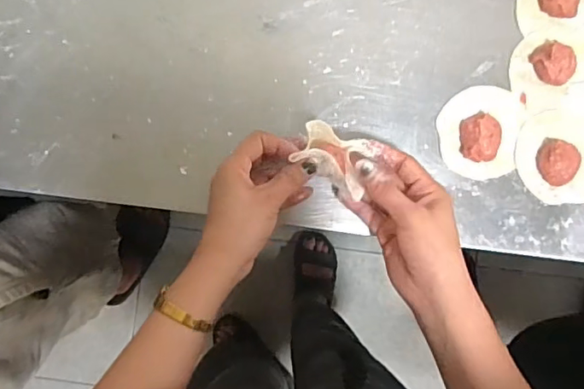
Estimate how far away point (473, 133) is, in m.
0.456
